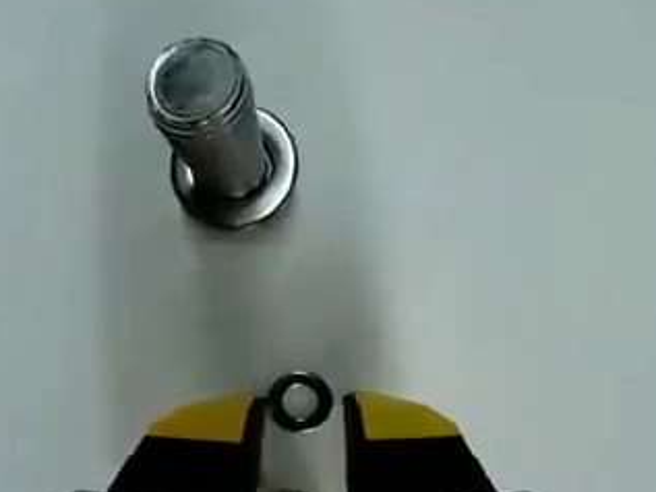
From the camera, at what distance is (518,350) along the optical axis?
0.14 m

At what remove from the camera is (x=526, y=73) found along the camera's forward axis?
149mm

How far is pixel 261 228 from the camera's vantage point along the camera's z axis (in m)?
0.13

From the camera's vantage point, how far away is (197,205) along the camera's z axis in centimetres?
11.8

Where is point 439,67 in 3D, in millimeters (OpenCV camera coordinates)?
(42, -64, 145)

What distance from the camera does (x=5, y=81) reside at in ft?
0.43

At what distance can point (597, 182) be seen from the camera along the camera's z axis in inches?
5.73

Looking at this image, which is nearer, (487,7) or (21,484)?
(21,484)

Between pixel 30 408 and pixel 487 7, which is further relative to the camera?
pixel 487 7

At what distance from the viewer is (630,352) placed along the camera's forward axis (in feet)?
0.46

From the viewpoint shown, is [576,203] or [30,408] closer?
[30,408]

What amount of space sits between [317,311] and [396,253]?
1.19 inches

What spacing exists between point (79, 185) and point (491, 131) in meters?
0.14

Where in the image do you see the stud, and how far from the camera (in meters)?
(201, 98), 0.068 meters

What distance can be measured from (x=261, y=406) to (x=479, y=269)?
0.262 ft

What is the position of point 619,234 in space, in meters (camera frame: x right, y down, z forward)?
(0.115, -0.002, 0.144)

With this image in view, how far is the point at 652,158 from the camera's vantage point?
15.0 cm

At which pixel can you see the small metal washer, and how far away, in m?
(301, 402), 0.127 m
